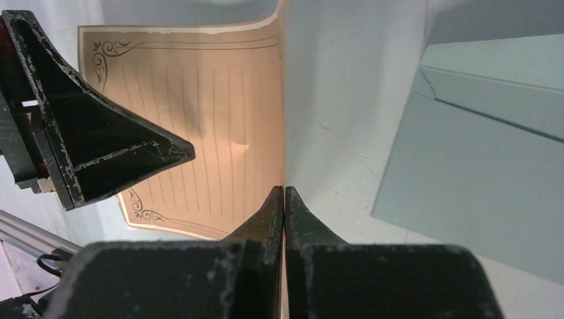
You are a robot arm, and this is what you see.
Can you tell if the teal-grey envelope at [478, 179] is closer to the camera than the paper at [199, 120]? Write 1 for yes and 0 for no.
1
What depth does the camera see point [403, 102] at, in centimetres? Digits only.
17.7
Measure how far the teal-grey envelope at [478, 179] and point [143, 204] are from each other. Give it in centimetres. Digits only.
27.2
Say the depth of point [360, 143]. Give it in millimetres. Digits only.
197
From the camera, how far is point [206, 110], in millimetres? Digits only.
218
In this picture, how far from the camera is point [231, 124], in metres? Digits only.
0.218
